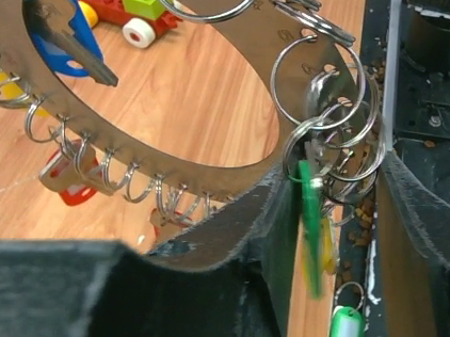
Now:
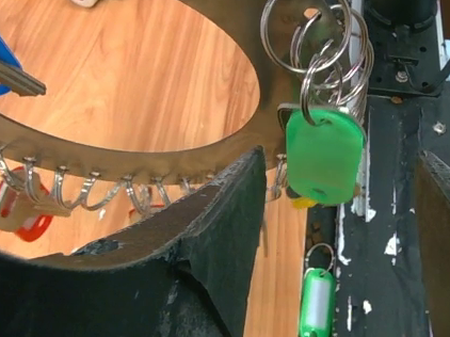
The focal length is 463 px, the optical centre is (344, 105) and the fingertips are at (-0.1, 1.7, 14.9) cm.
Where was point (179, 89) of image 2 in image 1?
[221, 124]
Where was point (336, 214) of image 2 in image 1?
[367, 254]
